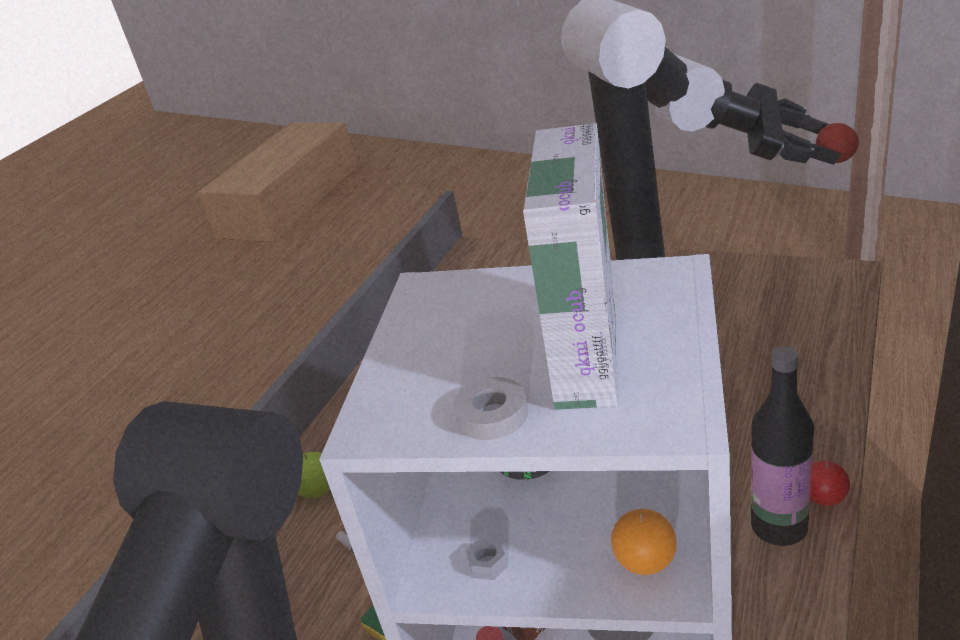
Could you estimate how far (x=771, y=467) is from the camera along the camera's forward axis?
1.11 metres

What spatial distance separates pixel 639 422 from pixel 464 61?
133.87 inches

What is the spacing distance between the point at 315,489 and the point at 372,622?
0.28 m

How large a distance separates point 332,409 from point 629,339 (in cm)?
86.8

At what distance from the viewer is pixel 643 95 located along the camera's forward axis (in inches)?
44.37

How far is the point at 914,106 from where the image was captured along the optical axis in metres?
2.93

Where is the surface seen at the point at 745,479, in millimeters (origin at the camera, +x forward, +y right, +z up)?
(1296, 396, -238)

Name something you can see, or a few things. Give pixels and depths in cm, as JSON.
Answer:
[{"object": "nut", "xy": [489, 566], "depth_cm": 91.4}]

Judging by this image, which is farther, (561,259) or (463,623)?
(463,623)

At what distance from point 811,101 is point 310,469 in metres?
2.49

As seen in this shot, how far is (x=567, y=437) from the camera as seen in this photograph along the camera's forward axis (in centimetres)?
76.1

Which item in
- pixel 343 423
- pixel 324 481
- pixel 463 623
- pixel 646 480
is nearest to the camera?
pixel 343 423

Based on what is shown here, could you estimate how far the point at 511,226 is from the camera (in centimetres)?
344.7

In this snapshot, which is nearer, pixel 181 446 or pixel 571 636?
pixel 181 446

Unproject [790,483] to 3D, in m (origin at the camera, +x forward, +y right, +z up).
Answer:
(1.120, 0.400, -0.211)

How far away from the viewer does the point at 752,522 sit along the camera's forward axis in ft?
3.98

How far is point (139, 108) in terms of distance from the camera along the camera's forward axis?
5.63m

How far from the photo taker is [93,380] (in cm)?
303.5
